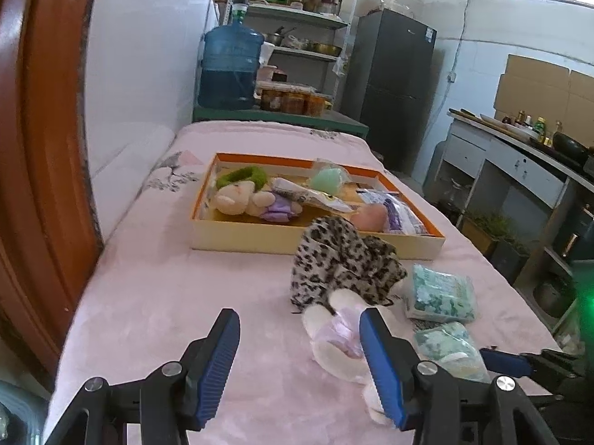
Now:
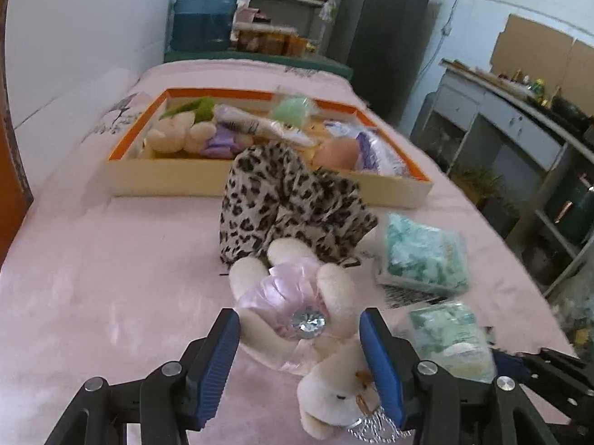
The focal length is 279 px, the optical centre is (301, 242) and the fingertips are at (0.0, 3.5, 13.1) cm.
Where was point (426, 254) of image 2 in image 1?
[441, 293]
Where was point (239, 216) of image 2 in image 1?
[309, 272]
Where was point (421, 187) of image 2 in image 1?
[436, 242]
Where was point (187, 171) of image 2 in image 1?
[259, 233]
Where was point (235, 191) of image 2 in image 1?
[307, 254]
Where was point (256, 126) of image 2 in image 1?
[305, 195]
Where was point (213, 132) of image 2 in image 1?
[272, 200]
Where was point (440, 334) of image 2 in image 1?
[438, 348]
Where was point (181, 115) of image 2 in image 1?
[243, 184]
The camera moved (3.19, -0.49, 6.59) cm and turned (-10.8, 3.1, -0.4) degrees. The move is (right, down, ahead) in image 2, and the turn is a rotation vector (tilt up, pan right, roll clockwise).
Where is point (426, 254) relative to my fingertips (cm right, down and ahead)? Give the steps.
Same point in image 1: (441, 293)
Lens distortion: too large to triangulate
Estimated depth: about 18.5 cm
Right of the camera: about 8.8 cm
Down from the camera: about 0.9 cm
From the fingertips = (right, down, depth) - fingertips = (8.8, 0.9, 18.5) - (0.0, 3.5, 13.1) = (8.8, -2.6, 5.4) cm
Is that point where the fingertips would close? no
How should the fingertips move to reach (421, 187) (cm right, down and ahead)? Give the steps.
Same point in image 1: (436, 242)
Lens distortion: small
Corrected for the turn = (436, 242) rotated by (10.8, -3.1, 0.4) degrees = (420, 190)
Shift in y = 190 - 187 = 3 px, too small to triangulate
Estimated depth: about 25.8 cm
Right of the camera: about 12.0 cm
Down from the camera: about -5.5 cm
From the fingertips = (right, down, depth) - fingertips = (12.0, -5.5, 25.8) - (0.0, 3.5, 13.1) = (12.0, -9.0, 12.7) cm
Is that point where the fingertips would close? no
